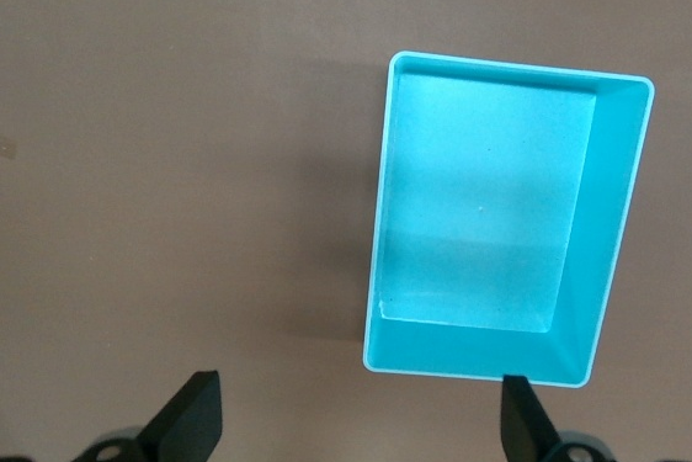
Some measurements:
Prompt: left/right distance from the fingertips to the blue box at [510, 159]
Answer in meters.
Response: 0.144 m right.

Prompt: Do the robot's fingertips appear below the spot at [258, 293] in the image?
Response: Yes.

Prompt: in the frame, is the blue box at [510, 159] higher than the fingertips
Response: Yes.

